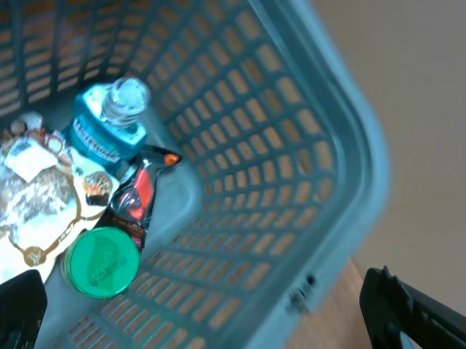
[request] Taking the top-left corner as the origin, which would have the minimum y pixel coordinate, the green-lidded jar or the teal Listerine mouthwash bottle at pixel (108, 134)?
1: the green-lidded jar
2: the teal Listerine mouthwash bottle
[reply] 2
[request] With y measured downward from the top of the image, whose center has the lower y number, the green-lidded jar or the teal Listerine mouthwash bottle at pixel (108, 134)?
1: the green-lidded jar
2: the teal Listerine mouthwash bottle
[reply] 2
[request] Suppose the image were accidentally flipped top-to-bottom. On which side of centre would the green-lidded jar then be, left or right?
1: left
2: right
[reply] 1
